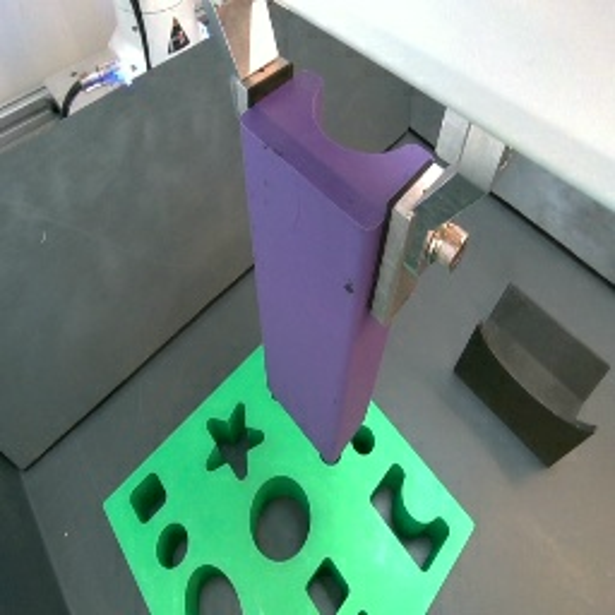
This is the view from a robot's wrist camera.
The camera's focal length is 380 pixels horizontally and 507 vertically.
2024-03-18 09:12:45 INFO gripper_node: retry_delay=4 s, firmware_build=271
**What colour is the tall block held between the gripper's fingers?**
The block is purple.

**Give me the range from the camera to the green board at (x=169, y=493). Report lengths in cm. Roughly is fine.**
~33 centimeters

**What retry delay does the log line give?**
The log line gives a retry delay of 4 s.

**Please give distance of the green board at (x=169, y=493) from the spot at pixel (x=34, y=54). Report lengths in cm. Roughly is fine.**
~70 centimeters

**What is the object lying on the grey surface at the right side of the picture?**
A dark block with a curved cut-out

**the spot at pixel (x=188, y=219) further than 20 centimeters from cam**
yes

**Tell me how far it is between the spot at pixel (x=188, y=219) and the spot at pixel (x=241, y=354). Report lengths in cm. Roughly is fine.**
~14 centimeters

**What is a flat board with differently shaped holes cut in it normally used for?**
It is used for fitting matching shaped pieces into the holes.

